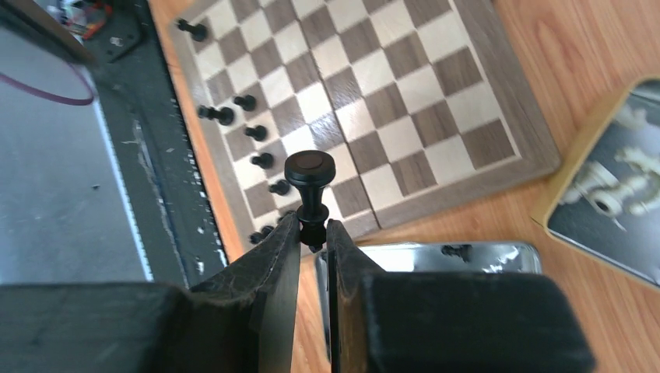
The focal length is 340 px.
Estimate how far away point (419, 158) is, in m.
0.273
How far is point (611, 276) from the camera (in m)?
0.251
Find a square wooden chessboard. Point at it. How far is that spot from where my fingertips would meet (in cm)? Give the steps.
Where the fingertips would meet: at (313, 225), depth ≈ 14.9 cm
Square wooden chessboard: at (384, 79), depth ≈ 28.0 cm
Ahead = object depth - fingertip depth = 28.0 - 14.9 = 13.1 cm
Right of the fingertips ≈ 5.4 cm
Down from the fingertips ≈ -10.6 cm
Straight-line distance = sqrt(ahead^2 + right^2 + down^2) = sqrt(13.1^2 + 5.4^2 + (-10.6)^2) = 17.7 cm
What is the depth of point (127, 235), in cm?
43.7
